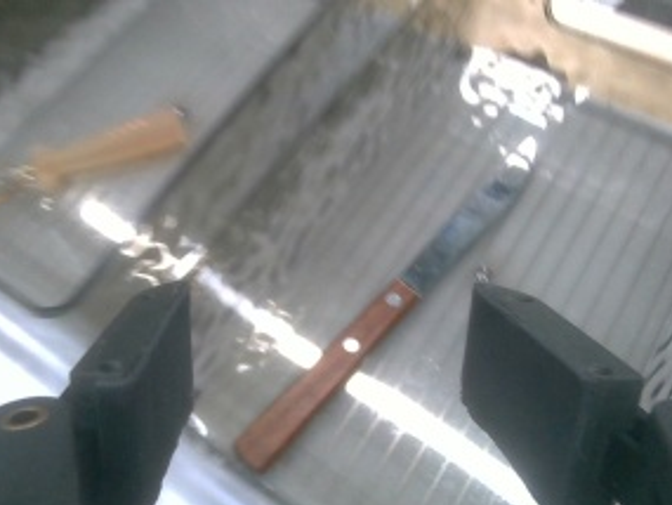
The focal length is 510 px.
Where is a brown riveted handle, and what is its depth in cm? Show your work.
Pixel: (269, 433)
Endpoints: (244, 462), (403, 284)
Size in the image = √((403 - 244)² + (462 - 284)²) = 239 px
True size ≈ 9.9 cm
Depth = focal length · true size / size in the image = 510 · 9.9 / 239 = 21.1 cm
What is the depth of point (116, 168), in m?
0.269
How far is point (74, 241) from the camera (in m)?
0.253
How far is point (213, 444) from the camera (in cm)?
21.0
